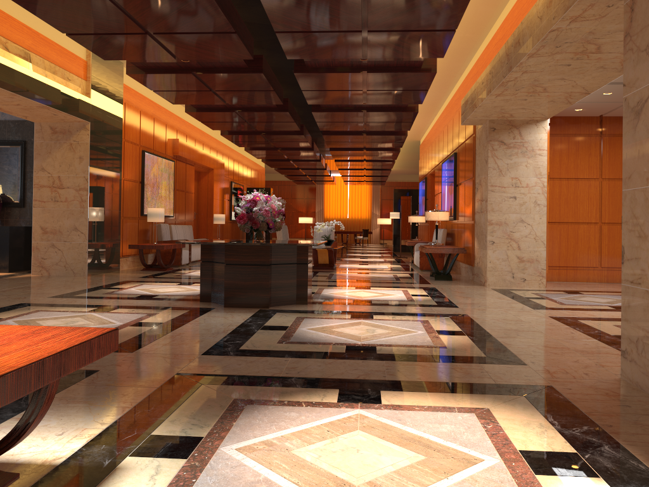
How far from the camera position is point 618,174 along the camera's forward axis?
10.1 m

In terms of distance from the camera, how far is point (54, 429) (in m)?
2.53

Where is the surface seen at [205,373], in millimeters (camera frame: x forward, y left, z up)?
(3526, 746, -959)

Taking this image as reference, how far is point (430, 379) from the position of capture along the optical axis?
11.4ft

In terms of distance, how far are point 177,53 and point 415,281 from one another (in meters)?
5.44

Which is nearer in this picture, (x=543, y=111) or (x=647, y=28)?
(x=647, y=28)

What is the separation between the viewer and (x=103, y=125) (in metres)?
10.5

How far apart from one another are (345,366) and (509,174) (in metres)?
6.36

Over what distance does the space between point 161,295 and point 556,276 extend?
274 inches

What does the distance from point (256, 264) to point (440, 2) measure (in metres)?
3.44

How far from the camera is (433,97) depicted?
1392 centimetres

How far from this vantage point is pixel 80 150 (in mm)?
10014

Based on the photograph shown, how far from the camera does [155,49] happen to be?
7.52m

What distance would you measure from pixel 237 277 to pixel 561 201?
658 cm

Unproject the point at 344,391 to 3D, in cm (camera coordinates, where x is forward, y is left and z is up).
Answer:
(319, -11, -97)

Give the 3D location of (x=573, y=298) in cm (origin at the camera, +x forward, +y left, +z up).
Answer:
(776, -345, -107)

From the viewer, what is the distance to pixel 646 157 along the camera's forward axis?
3288mm

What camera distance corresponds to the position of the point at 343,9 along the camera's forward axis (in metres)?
6.06

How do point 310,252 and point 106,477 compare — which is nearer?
point 106,477

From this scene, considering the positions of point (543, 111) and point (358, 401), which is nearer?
point (358, 401)

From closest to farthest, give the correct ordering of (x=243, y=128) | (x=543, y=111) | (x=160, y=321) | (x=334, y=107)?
(x=160, y=321) → (x=543, y=111) → (x=334, y=107) → (x=243, y=128)

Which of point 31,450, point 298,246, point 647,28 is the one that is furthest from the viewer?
point 298,246

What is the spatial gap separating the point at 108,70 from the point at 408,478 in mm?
10392
